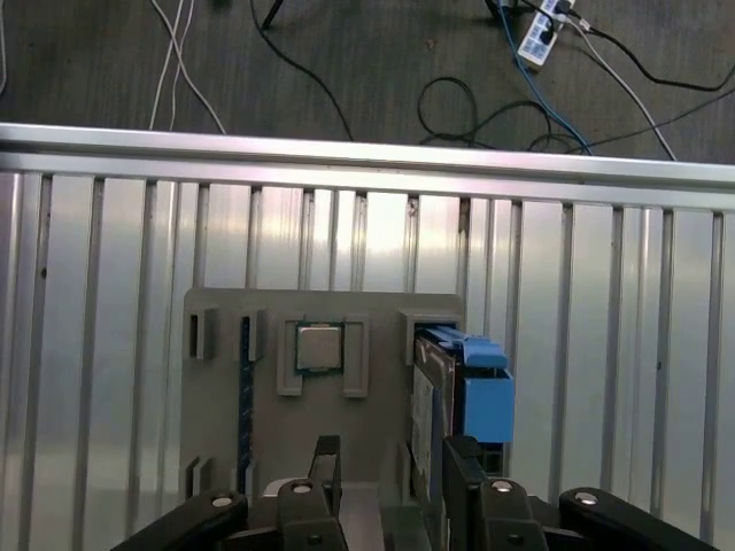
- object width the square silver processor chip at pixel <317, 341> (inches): 1.2
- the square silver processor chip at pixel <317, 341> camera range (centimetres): 32.7
